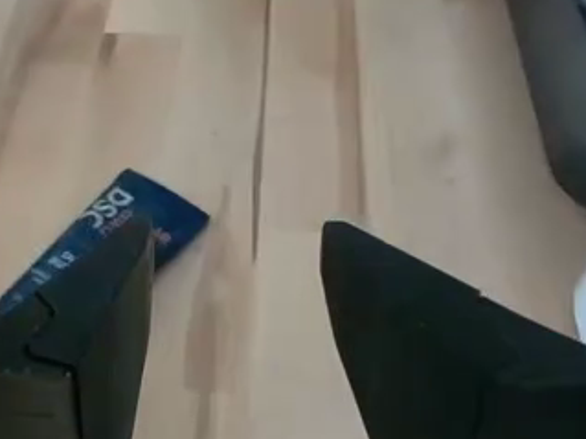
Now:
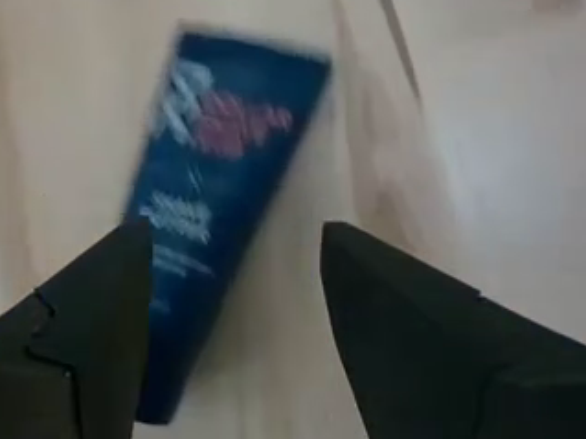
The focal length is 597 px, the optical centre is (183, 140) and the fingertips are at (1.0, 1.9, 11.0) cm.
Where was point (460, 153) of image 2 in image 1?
[268, 296]
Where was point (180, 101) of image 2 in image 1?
[106, 207]
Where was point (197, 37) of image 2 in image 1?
[135, 174]
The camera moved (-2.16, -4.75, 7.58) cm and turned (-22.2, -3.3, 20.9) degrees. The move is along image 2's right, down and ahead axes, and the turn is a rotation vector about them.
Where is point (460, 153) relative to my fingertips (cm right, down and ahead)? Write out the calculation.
In image 1: (268, 296)
Lens distortion: small
With the camera's turn undone = (268, 296) rotated by (22.2, 3.3, -20.9) degrees = (310, 19)
Shift in x = 310 - 460 = -150 px
Pixels from centre = 310 - 183 = 127 px
Depth = (focal length * move right - pixels from centre * move ahead) / shift = (597 * (-2.16) - 127 * 7.58) / (-150) = (-1289.52 - 962.66) / (-150) = -2252.18 / (-150) = 15.0 cm
Right of the camera = (x - centre x) * depth / focal length = (460 - 183) * 15.0 / 597 = 7.0 cm
Down from the camera = (y - centre y) * depth / focal length = (153 - 140) * 15.0 / 597 = 0.3 cm
Offset = (right, down, depth) - fingertips = (7.0, 0.3, 15.0) - (1.0, 1.9, 11.0) = (6.0, -1.6, 4.0) cm
If I closed now, would that point be between the fingertips? no
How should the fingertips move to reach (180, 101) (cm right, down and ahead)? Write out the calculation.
In image 1: (106, 207)
Lens distortion: small
With the camera's turn undone = (106, 207) rotated by (22.2, 3.3, -20.9) degrees = (126, -6)
Shift in y = -6 - 101 = -107 px
Pixels from centre = -6 - 140 = -146 px
Depth = (focal length * move down - pixels from centre * move ahead) / shift = (597 * (-4.75) - (-146) * 7.58) / (-107) = (-2835.75 - (-1106.68)) / (-107) = -1729.07 / (-107) = 16.2 cm
Right of the camera = (x - centre x) * depth / focal length = (180 - 183) * 16.2 / 597 = -0.1 cm
Down from the camera = (y - centre y) * depth / focal length = (101 - 140) * 16.2 / 597 = -1.1 cm
Offset = (right, down, depth) - fingertips = (-0.1, -1.1, 16.2) - (1.0, 1.9, 11.0) = (-1.1, -3.0, 5.2) cm
If I closed now, would that point be between the fingertips? no
